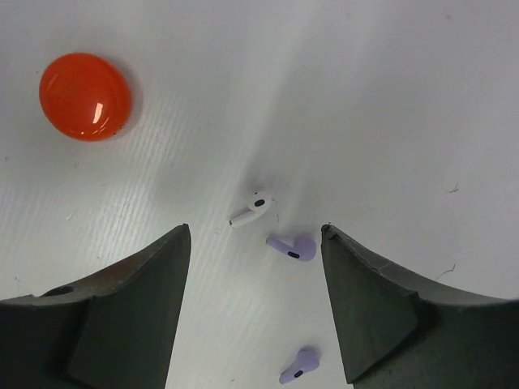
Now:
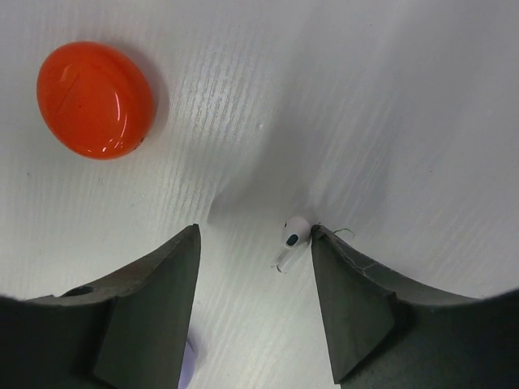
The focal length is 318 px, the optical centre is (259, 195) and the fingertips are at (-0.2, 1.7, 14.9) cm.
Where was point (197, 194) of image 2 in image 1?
[160, 173]
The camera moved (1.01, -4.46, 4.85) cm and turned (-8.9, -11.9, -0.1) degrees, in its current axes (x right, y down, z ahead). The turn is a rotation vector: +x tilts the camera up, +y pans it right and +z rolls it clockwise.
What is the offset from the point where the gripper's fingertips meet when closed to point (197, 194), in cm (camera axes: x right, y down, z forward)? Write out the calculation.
Match in image 1: (160, 173)
Lens distortion: small
Without the rotation = (160, 173) rotated by (8.9, 11.9, 0.1) degrees = (228, 124)
Shift in y = 124 - 194 = -70 px
Pixels from centre = 124 - 195 = -71 px
Depth = (focal length * move down - pixels from centre * move ahead) / shift = (318 * (-4.46) - (-71) * 4.85) / (-70) = (-1418.28 - (-344.35)) / (-70) = -1073.93 / (-70) = 15.3 cm
Right of the camera = (x - centre x) * depth / focal length = (197 - 259) * 15.3 / 318 = -3.0 cm
Down from the camera = (y - centre y) * depth / focal length = (194 - 195) * 15.3 / 318 = 0.0 cm
From the fingertips = (right, down, depth) - fingertips = (-3.0, 0.0, 15.3) - (-0.2, 1.7, 14.9) = (-2.8, -1.7, 0.4) cm
Would the fingertips close on that exact spot? no
